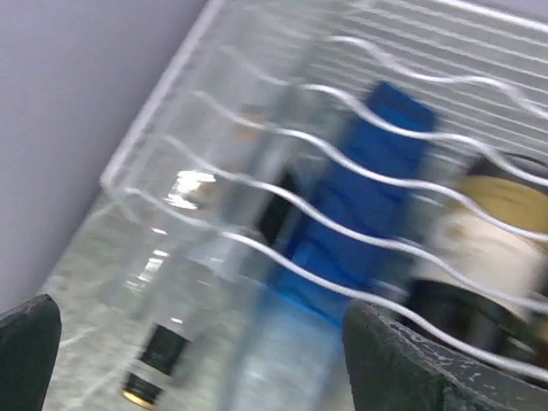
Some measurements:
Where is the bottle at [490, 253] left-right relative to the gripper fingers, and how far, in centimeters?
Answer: 18 right
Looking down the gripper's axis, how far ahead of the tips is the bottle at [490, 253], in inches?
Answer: 5
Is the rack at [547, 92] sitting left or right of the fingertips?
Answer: right
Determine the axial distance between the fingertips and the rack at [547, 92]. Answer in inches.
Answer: 8
